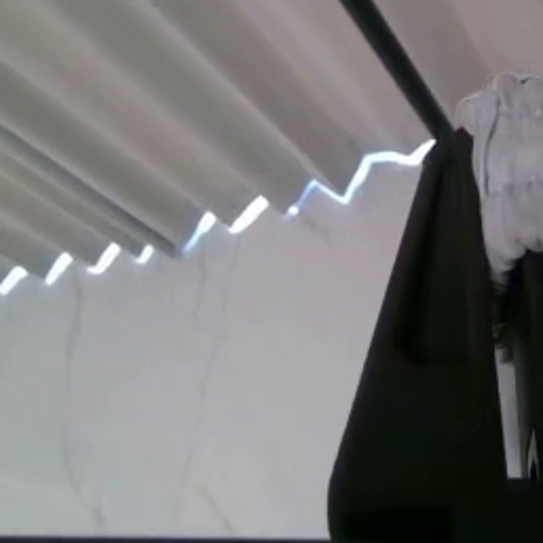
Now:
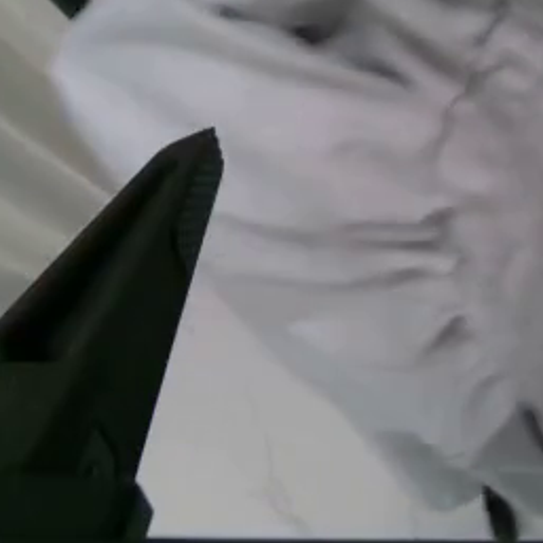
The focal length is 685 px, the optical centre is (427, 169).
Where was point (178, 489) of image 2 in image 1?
[317, 409]
